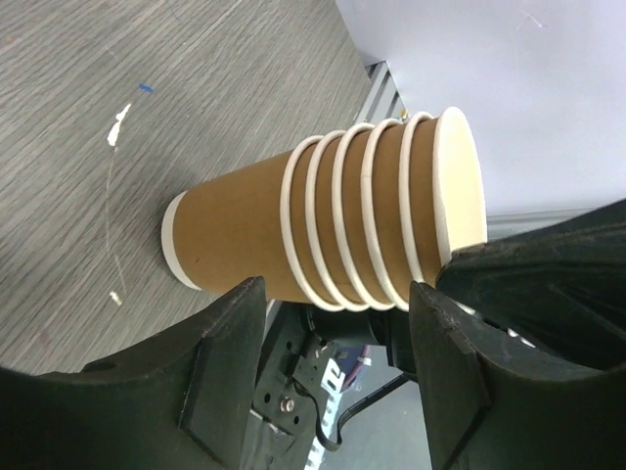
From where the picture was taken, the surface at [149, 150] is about 239mm away.
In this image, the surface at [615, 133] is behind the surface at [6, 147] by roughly 291mm.
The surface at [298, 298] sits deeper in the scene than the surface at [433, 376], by 87mm.
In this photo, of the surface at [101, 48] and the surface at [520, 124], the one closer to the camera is the surface at [101, 48].
